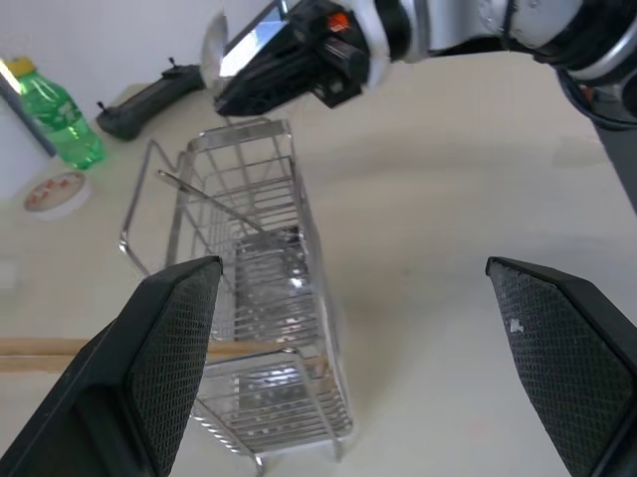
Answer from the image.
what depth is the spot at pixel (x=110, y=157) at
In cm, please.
Estimated at 61.2 centimeters.

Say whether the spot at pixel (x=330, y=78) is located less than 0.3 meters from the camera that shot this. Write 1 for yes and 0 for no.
1

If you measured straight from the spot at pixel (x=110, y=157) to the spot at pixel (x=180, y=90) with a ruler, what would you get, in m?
Close to 0.178 meters.

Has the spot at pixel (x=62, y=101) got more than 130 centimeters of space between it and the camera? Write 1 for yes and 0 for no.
0

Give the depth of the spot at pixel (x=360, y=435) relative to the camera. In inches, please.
Roughly 10.3 inches.

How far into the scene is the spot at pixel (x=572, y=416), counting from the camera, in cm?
Approximately 7.0 centimeters.

